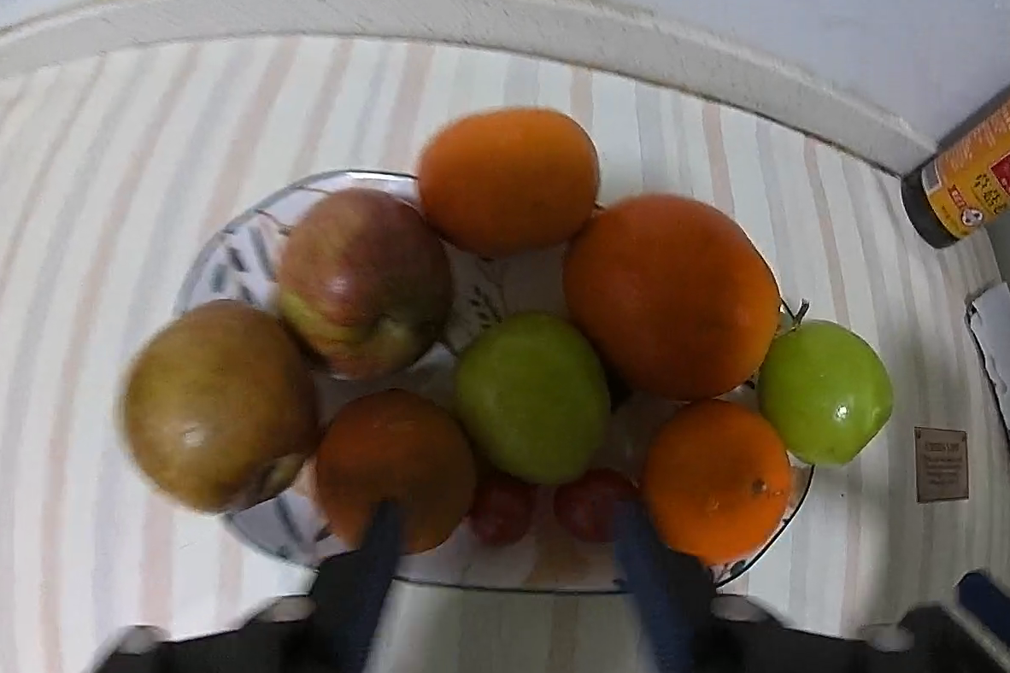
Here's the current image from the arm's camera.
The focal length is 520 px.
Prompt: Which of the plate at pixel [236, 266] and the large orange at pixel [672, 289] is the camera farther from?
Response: The plate is the more distant one.

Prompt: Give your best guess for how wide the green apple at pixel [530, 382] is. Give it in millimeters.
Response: 48 mm, roughly.

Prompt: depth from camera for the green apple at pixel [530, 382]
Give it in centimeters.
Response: Looks like 16 cm.

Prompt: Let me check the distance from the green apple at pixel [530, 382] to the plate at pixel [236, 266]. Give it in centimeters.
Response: Around 13 cm.

